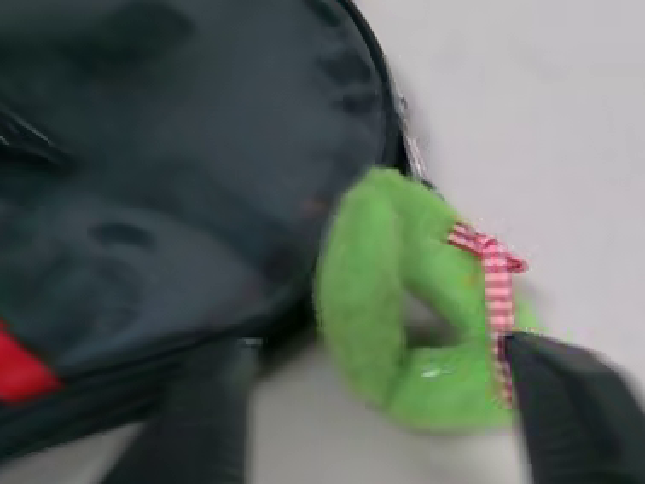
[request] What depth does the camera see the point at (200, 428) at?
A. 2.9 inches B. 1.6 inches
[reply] A
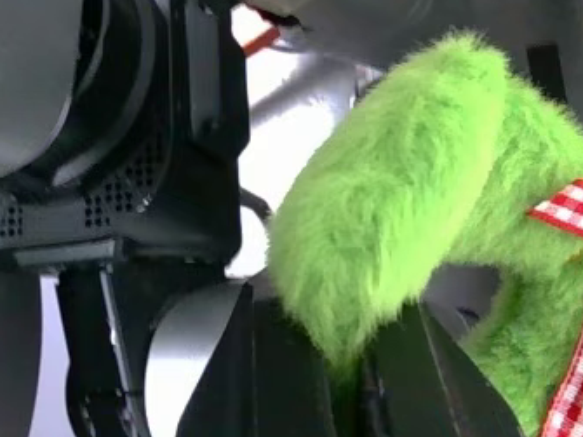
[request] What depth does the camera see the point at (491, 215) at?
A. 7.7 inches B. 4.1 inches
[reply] B
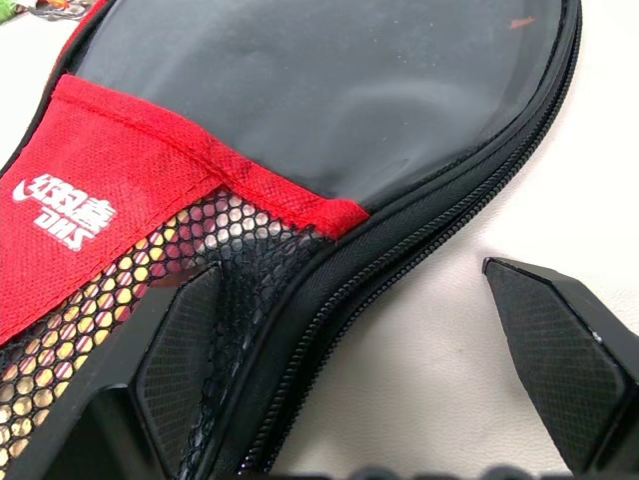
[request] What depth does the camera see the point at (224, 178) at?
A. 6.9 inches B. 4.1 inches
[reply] B
